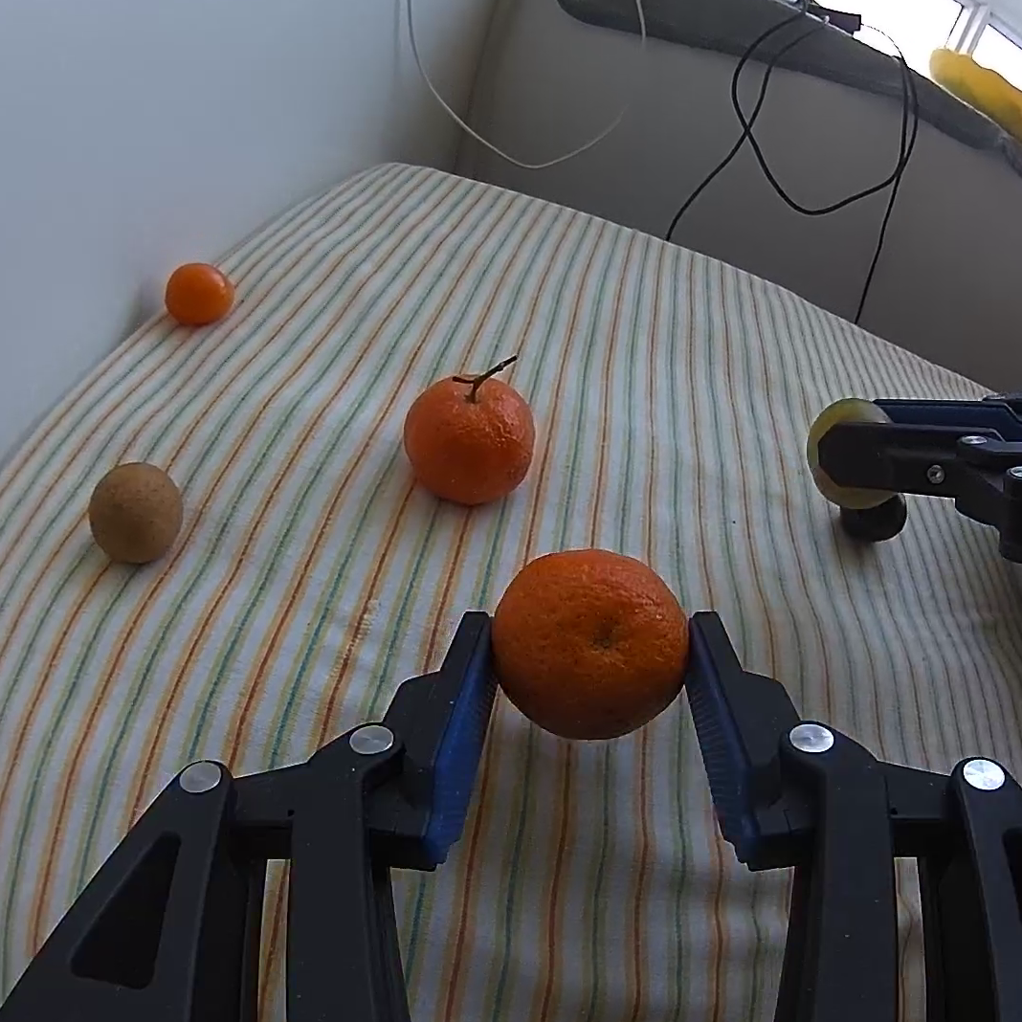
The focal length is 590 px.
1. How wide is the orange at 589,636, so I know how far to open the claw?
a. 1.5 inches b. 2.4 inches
a
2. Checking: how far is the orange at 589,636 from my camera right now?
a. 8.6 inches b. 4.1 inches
b
